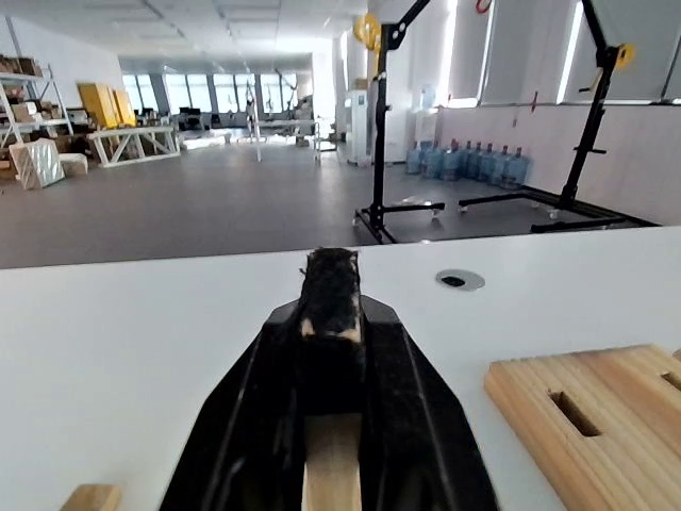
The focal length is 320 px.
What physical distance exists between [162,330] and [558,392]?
344 mm

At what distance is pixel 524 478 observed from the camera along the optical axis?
7.63 inches

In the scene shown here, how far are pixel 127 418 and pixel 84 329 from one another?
15.1cm

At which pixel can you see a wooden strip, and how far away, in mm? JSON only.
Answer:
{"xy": [329, 474], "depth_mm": 75}

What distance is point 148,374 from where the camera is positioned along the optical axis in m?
0.274

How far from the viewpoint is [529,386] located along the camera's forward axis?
220 millimetres

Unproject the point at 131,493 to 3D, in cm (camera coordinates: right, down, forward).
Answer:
(-12.4, 12.7, 19.0)

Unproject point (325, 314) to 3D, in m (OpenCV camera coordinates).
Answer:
(-0.003, 0.008, 0.069)

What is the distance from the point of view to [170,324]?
1.101 feet

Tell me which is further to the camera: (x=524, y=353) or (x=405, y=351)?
(x=524, y=353)

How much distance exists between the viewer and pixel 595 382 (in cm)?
22.0

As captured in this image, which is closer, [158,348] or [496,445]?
[496,445]

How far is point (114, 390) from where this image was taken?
259mm

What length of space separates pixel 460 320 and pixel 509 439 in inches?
5.29

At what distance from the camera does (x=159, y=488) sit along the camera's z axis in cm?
19.3

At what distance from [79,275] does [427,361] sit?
1.695 feet

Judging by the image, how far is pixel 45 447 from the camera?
215mm
